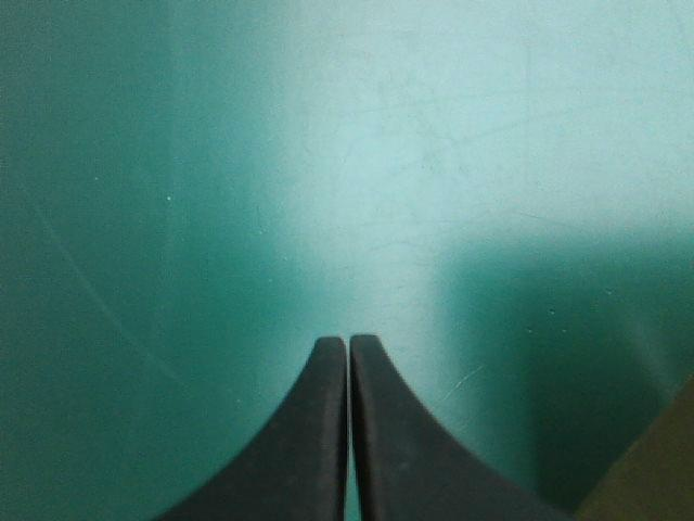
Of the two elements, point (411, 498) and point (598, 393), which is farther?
point (598, 393)

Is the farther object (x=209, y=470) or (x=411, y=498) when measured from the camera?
(x=209, y=470)

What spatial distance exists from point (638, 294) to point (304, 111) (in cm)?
18.2

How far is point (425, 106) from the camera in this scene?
244mm

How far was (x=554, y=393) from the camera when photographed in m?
0.256

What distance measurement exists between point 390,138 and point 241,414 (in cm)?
13.8

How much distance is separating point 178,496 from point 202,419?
0.033 metres

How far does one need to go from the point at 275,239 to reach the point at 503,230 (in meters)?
0.106

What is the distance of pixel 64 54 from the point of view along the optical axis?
217mm

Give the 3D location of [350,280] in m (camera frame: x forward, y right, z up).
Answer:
(0.239, 0.004, -0.021)

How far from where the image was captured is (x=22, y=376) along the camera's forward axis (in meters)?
0.218

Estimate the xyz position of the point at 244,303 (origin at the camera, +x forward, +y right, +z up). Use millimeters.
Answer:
(232, -42, -30)

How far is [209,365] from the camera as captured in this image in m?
0.230

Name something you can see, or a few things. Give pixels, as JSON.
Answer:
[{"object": "box", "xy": [651, 478]}]

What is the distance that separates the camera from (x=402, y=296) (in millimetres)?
243

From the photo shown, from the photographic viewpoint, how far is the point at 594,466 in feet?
0.849

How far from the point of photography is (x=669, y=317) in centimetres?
26.4
